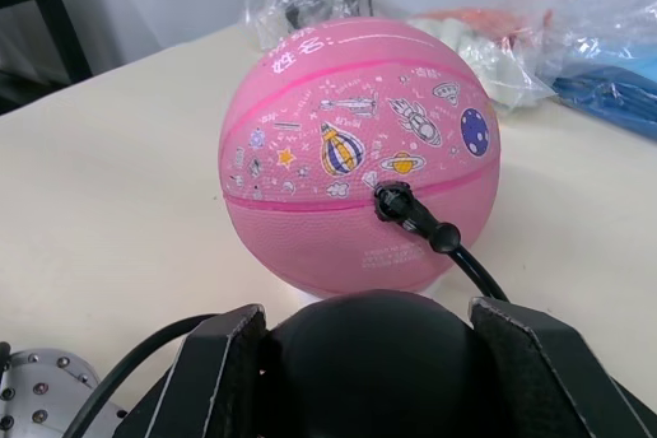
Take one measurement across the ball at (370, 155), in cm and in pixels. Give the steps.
Physical size ≈ 16.9 cm
Opposite edges: (219, 164), (500, 148)
Size in the image = sqrt((500 - 219)^2 + (164 - 148)^2) = 281 px
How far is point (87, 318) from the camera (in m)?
0.366
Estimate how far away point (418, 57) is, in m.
0.268
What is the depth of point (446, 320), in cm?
9.1
